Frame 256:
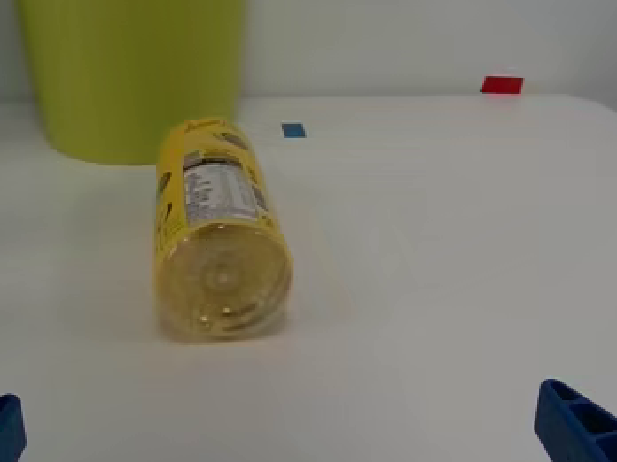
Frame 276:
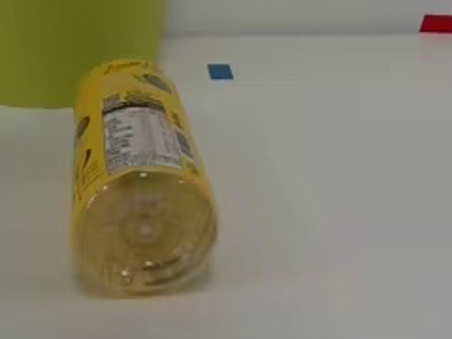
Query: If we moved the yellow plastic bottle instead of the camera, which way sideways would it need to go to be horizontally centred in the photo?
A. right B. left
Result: A. right
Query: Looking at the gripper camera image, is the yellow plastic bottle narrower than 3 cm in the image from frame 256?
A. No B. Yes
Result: A. No
